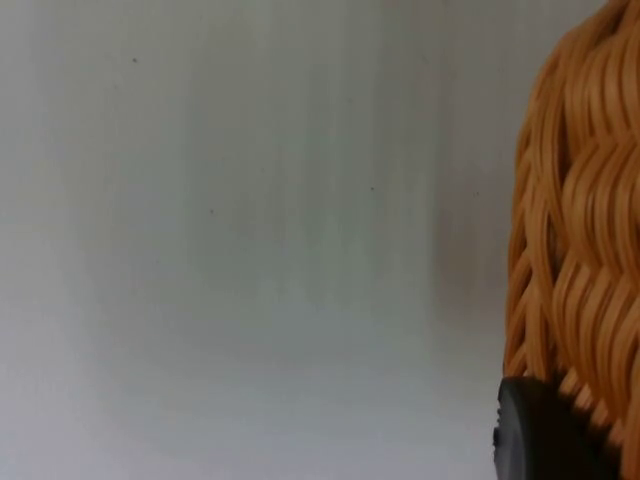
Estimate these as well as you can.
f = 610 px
**How far into the scene is pixel (8, 218), counting from the camera (cm)? Format: JSON**
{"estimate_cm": 18.1}

**Please tell me the depth of pixel (260, 454) as seen from the camera. Answer in cm. Format: JSON**
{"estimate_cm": 22.8}

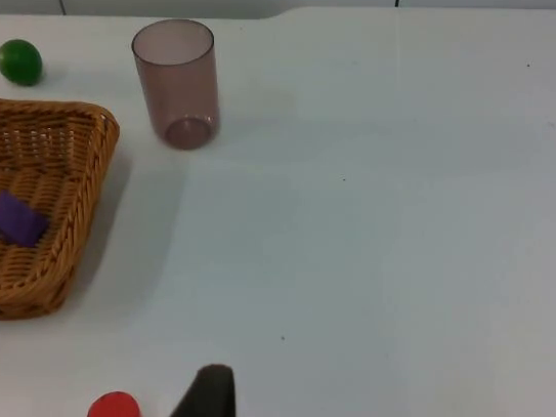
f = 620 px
**How far into the scene is pixel (199, 53), counting from the camera (cm)? Format: JSON**
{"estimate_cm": 55.3}

**Please tell me the depth of pixel (409, 89) as seen from the camera. Answer in cm. Format: JSON**
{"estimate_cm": 64.0}

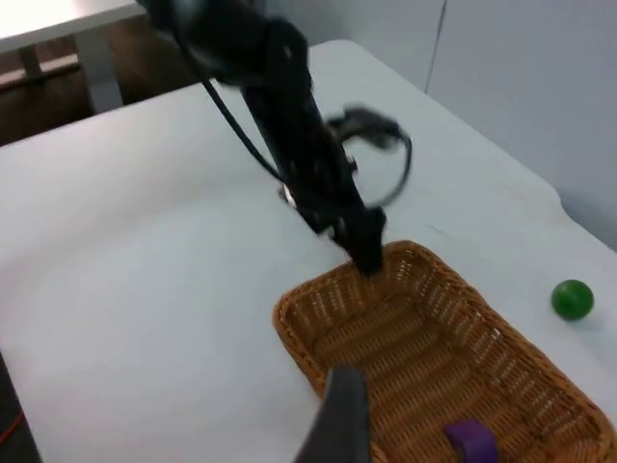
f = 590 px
**How far into the scene is pixel (135, 439), counting from the camera (cm)? Format: JSON**
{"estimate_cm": 55.5}

**Please tell me the depth of pixel (285, 367) as seen from the camera. Answer in cm. Format: JSON**
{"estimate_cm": 61.4}

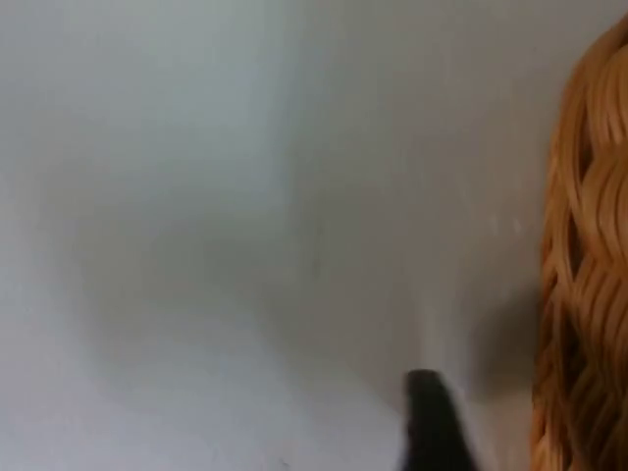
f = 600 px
**How far into the scene is pixel (65, 329), counting from the camera (cm)? Format: JSON**
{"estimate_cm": 12.2}

**Please tell me the depth of pixel (213, 413) as seen from the camera. Answer in cm. Format: JSON**
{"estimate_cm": 13.1}

